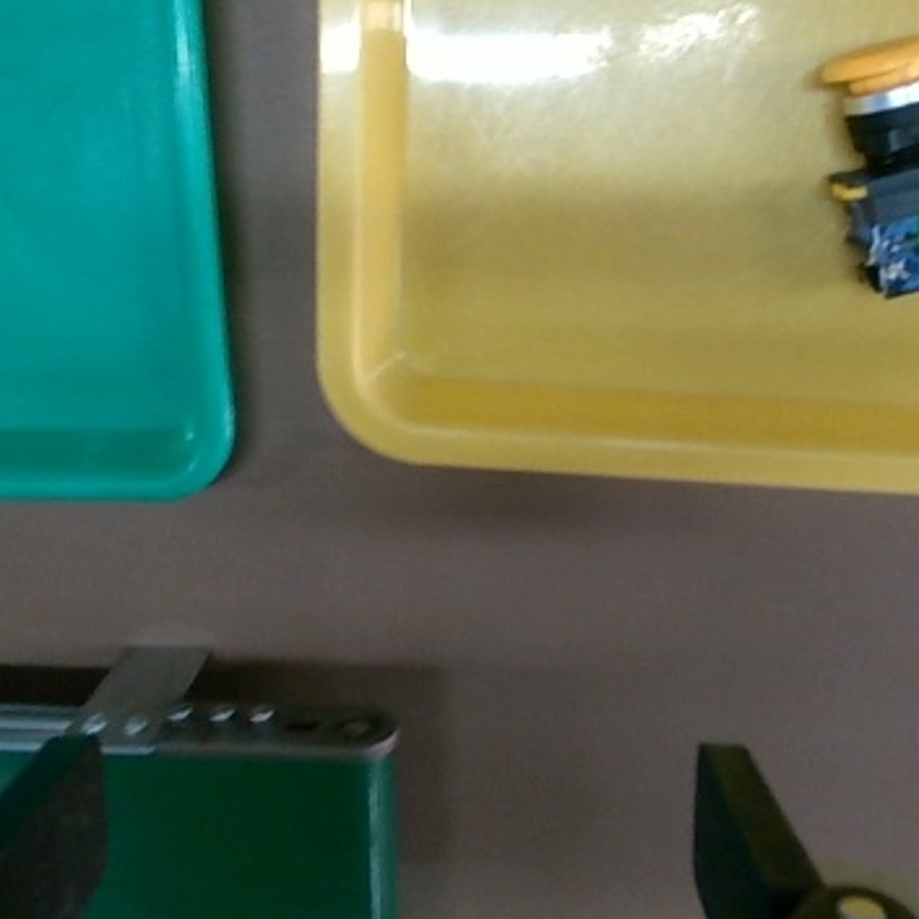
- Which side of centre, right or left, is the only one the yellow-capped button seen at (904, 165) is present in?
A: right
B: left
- A: right
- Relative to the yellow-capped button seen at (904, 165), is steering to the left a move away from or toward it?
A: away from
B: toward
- A: away from
